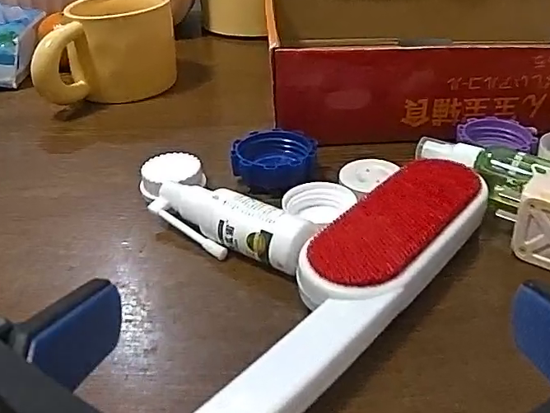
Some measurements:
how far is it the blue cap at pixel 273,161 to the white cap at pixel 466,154 approx. 4.8in
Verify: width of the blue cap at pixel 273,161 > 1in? yes
